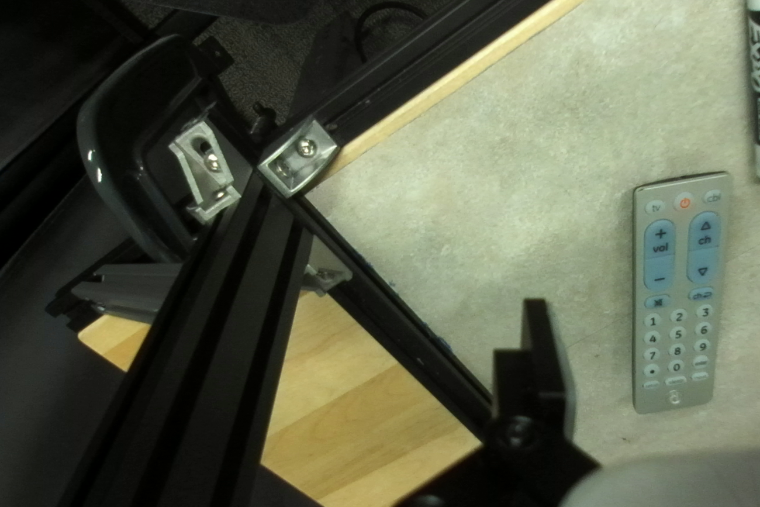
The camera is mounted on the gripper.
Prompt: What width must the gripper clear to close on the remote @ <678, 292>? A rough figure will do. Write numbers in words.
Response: Five centimetres.

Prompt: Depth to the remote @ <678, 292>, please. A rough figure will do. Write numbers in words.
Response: Thirty-three centimetres.

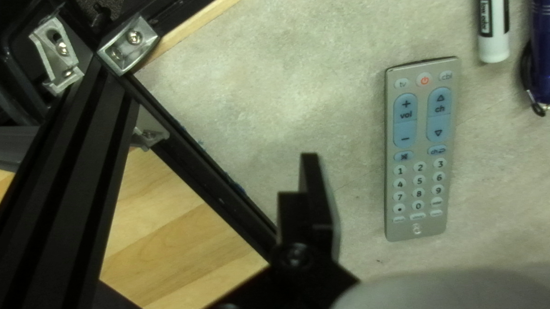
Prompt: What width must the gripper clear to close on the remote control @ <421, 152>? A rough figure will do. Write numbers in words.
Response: Five centimetres.

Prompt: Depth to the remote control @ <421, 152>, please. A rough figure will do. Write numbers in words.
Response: Thirty-four centimetres.

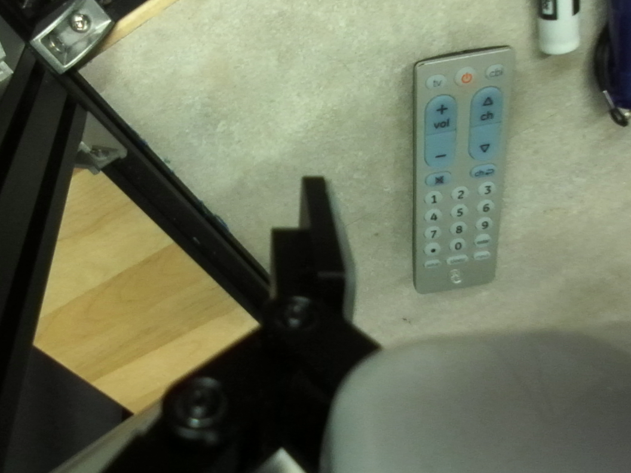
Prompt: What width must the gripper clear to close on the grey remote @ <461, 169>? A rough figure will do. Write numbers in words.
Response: Five centimetres.

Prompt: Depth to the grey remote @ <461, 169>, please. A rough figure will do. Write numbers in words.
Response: Thirty-three centimetres.

